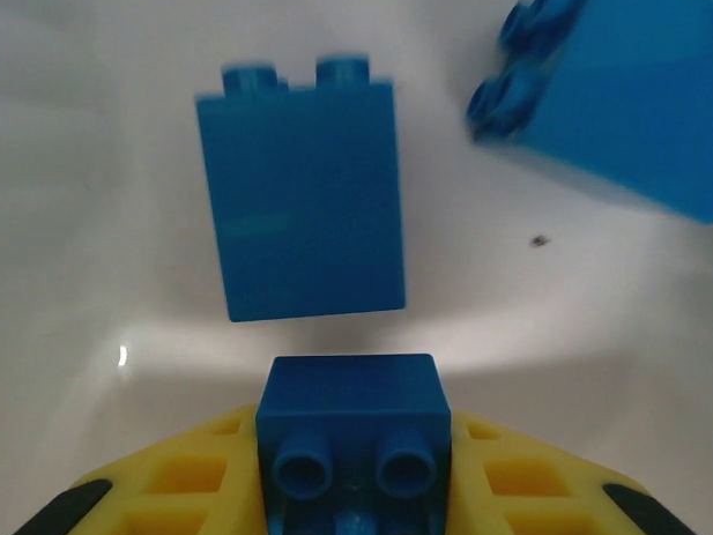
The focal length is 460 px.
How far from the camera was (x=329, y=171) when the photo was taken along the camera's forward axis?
0.07 meters

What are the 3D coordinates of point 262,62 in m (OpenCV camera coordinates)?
(-0.020, -0.044, 0.098)

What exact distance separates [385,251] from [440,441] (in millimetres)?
33

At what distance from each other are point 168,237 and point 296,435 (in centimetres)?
5.8

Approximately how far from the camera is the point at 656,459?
0.13 meters

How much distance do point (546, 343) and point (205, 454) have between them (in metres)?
0.09

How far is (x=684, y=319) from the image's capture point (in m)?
0.11

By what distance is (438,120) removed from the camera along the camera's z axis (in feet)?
0.33

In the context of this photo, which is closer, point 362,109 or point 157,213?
point 362,109

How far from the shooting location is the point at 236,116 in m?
0.07

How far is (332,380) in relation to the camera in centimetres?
8.3

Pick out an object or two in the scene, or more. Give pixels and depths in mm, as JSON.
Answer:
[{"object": "small blue brick", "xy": [349, 409], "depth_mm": 74}]

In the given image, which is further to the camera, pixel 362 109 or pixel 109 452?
pixel 109 452

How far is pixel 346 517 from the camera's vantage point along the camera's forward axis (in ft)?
0.25

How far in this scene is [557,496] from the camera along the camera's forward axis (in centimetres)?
6.3

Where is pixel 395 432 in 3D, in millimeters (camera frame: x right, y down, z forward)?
(6, 27, 73)

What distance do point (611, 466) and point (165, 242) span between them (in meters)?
0.14

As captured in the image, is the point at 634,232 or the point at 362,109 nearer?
the point at 362,109
